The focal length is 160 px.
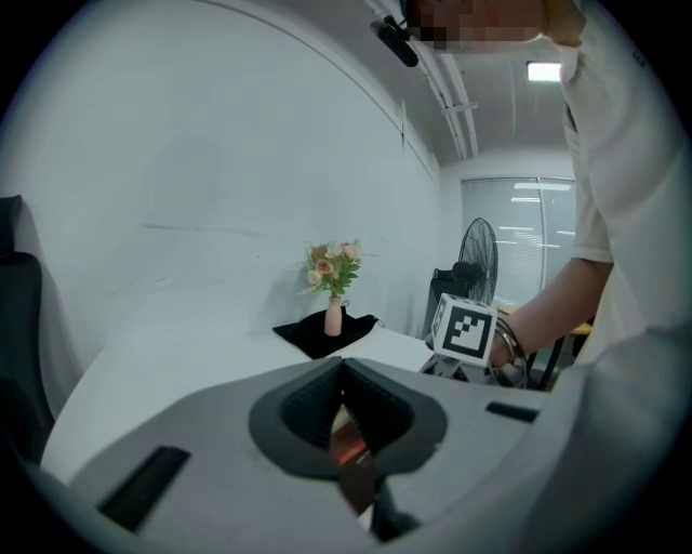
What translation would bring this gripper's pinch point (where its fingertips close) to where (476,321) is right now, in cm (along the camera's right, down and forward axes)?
(13.9, -0.2, 4.3)

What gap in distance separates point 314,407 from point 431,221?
83.78 inches

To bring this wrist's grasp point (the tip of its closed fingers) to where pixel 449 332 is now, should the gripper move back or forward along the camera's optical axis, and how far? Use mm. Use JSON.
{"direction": "forward", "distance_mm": 52}

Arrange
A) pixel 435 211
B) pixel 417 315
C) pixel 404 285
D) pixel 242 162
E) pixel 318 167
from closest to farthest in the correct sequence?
pixel 242 162, pixel 318 167, pixel 404 285, pixel 417 315, pixel 435 211

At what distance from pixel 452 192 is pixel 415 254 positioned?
1.524 m

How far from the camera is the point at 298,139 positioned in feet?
1.670

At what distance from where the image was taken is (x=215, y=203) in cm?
36.1

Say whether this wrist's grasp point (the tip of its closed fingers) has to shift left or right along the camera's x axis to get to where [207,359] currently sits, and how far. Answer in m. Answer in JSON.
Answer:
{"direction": "left", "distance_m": 0.336}

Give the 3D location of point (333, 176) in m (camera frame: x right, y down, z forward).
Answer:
(-0.056, -0.441, 0.654)

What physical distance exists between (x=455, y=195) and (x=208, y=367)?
293.5 centimetres

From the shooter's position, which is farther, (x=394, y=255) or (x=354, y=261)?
(x=394, y=255)

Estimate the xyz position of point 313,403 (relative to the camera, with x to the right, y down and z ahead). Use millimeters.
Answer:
(-17, 66, 71)

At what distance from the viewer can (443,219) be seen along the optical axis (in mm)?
2109

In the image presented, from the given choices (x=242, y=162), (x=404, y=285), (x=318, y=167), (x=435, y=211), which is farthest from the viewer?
(x=435, y=211)

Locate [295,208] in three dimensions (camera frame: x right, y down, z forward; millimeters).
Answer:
(-182, -247, 549)

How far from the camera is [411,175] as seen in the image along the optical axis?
1.265 m

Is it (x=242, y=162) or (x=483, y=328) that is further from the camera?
(x=242, y=162)

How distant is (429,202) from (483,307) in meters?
1.946

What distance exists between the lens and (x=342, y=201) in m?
0.708

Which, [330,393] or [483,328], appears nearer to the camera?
[330,393]

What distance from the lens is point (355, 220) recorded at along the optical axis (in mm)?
787

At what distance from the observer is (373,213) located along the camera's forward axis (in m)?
0.896

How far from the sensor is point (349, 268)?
0.482m

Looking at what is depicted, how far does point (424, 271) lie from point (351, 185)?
4.328 ft

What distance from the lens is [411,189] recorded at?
127.1 cm

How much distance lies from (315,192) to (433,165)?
85.12 inches

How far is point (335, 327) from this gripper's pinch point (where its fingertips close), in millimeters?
456
